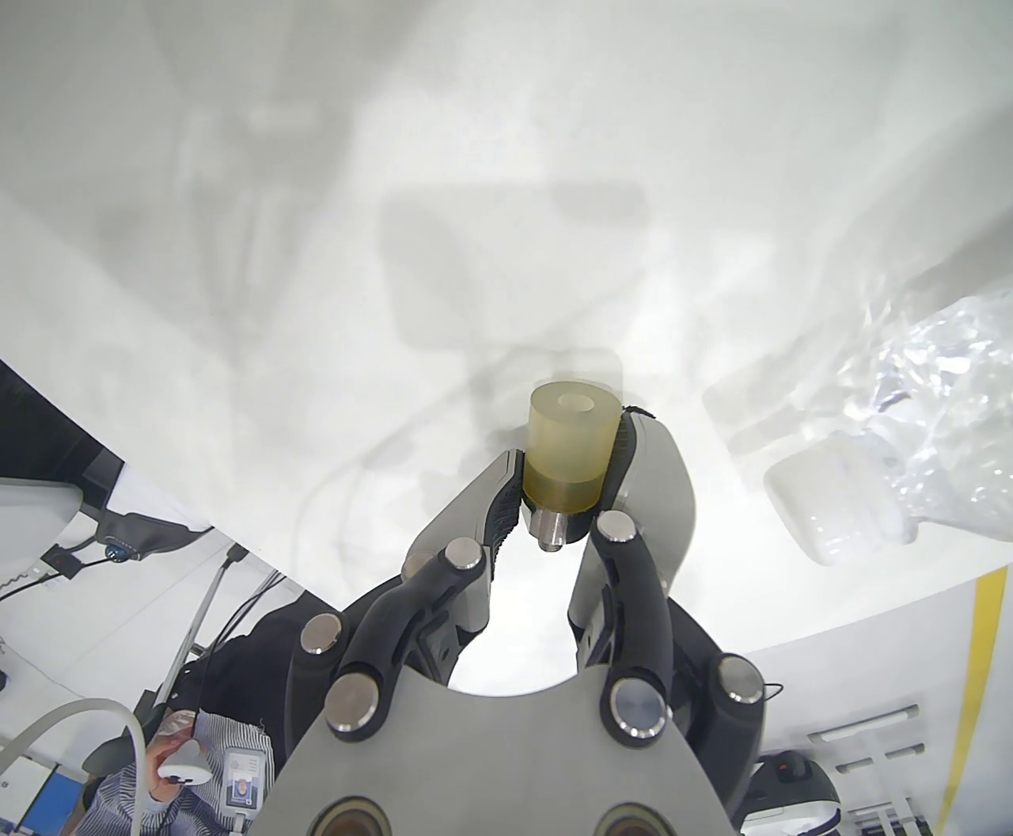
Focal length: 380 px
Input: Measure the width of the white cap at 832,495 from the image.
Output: ~1.0 inches
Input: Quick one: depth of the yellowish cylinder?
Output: ~3.9 inches
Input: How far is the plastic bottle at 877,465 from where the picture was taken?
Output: ~3.5 inches
